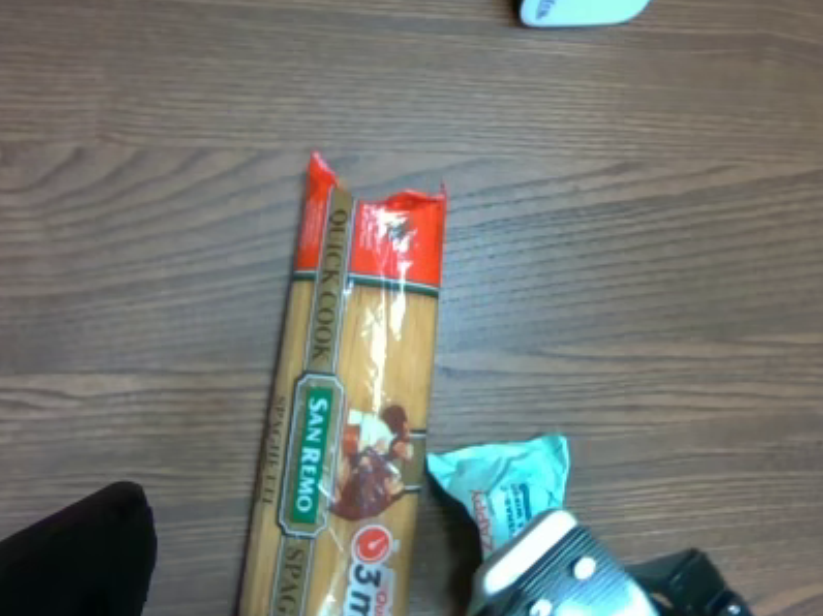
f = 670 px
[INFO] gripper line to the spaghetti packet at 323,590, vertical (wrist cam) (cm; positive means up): -20.4
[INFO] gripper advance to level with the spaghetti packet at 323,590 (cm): 15.5
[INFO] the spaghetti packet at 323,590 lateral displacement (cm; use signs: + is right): -8.3
